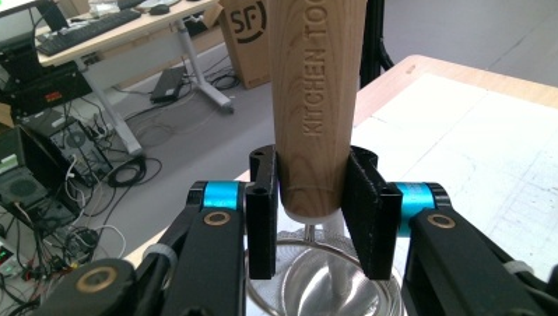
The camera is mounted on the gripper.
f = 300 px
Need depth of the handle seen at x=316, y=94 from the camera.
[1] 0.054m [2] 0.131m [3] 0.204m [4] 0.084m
4

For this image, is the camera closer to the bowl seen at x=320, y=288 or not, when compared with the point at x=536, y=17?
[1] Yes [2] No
1

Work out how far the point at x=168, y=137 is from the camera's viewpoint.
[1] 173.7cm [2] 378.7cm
1

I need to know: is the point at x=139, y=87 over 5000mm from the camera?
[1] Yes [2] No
2

